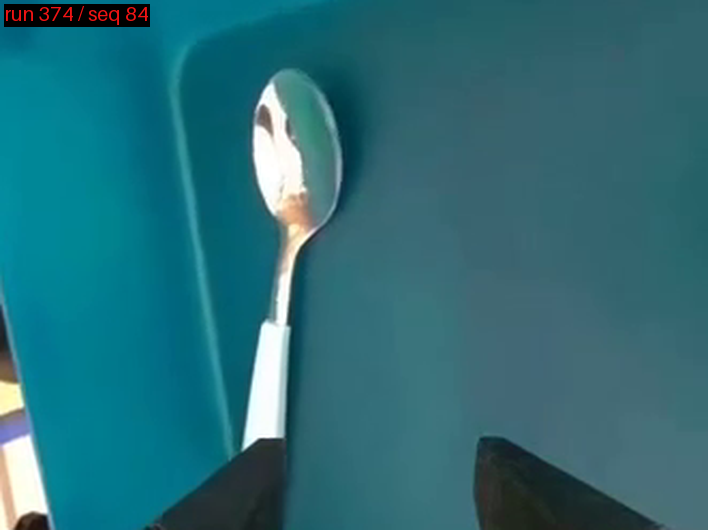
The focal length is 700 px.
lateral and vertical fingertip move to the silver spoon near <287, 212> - 22 mm left; 26 mm up
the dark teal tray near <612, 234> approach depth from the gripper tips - 60 mm
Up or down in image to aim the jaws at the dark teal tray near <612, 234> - Up
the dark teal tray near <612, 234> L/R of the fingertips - Right
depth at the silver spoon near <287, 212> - 195 mm
